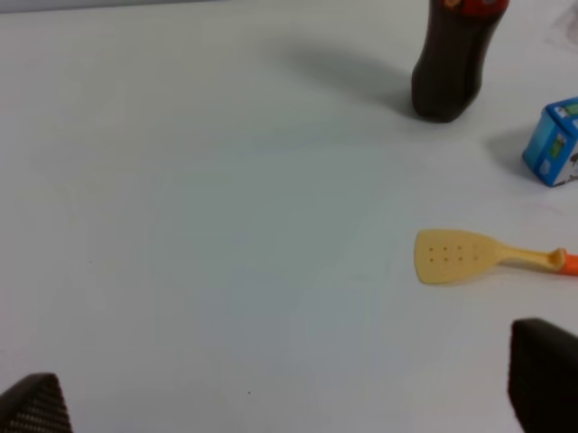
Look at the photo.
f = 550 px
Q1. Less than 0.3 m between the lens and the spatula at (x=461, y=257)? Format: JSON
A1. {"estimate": false}

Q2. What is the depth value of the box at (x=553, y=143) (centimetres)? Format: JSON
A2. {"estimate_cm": 46.3}

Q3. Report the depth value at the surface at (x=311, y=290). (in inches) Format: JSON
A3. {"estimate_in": 16.4}

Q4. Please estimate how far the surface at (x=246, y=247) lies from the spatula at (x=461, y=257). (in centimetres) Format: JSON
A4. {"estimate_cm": 17.0}

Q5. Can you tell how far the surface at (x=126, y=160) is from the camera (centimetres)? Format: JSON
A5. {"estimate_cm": 51.0}

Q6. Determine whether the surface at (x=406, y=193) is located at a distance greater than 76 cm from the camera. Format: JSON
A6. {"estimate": false}

